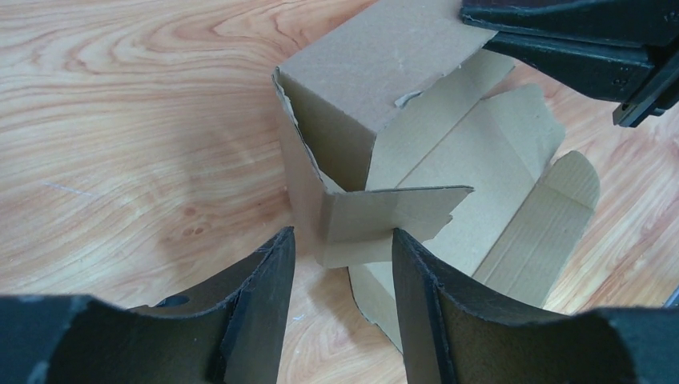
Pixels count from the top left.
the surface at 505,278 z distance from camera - 259 mm.
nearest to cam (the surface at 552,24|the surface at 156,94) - The surface at 552,24.
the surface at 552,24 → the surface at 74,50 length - 223 mm.
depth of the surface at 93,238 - 165 mm.
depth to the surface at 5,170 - 156 mm.
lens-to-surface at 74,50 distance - 174 mm.
